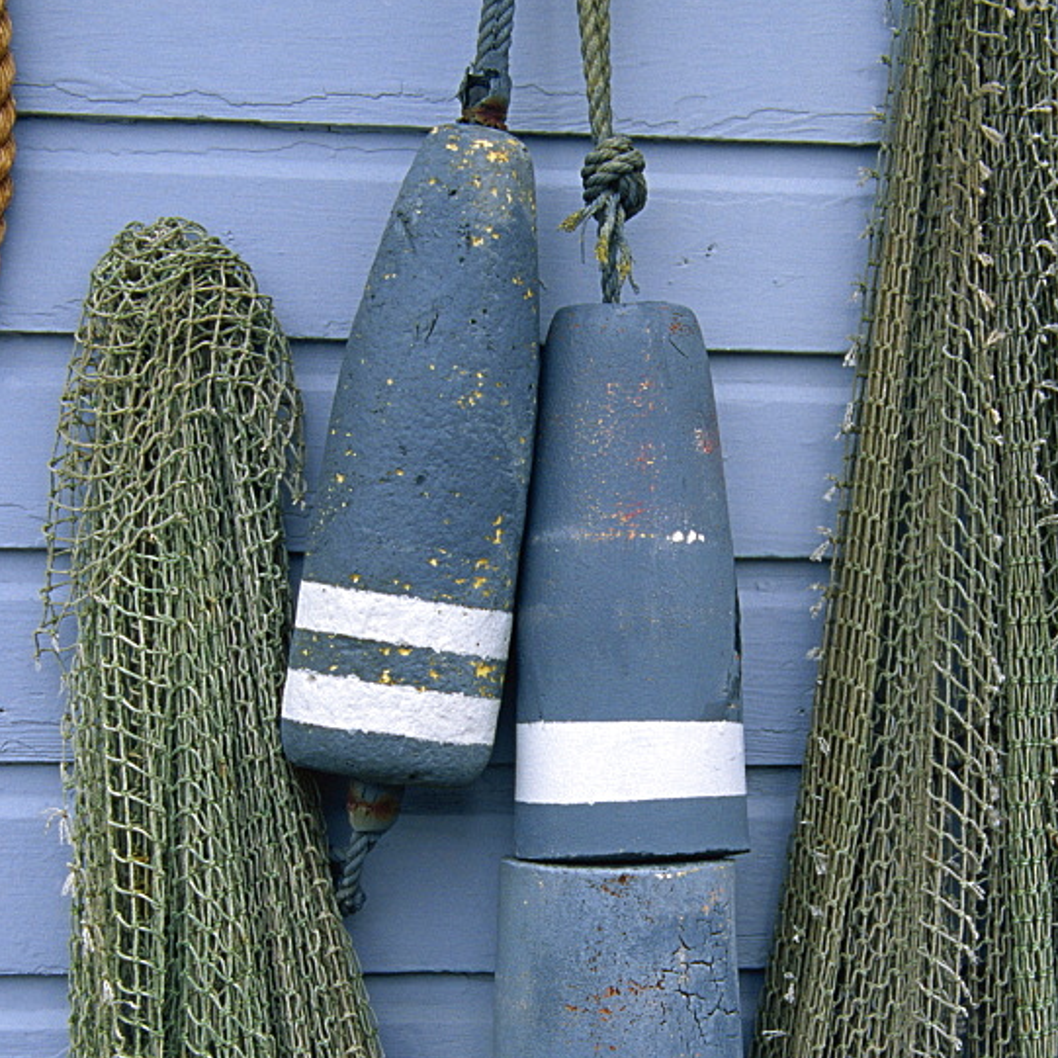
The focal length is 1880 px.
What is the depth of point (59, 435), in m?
0.993
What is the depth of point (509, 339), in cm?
94.9
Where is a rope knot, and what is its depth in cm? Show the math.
Pixel: (613, 206)
Opposite edges: (611, 302), (613, 133)
Span in pixels = sqrt((613 - 611)^2 + (302 - 133)^2) = 169 px
Actual span: about 8.7 cm
Distance from the camera = focal length * actual span / span in pixels = 1880 * 8.7 / 169 = 96.8 cm
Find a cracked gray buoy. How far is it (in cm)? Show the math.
Pixel: (423, 482)
Opposite edges: (376, 781), (482, 130)
Span in pixels = sqrt((482 - 376)^2 + (781 - 130)^2) = 660 px
Actual span: about 33.0 cm
Distance from the camera = focal length * actual span / span in pixels = 1880 * 33.0 / 660 = 94.0 cm
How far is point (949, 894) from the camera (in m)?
1.024
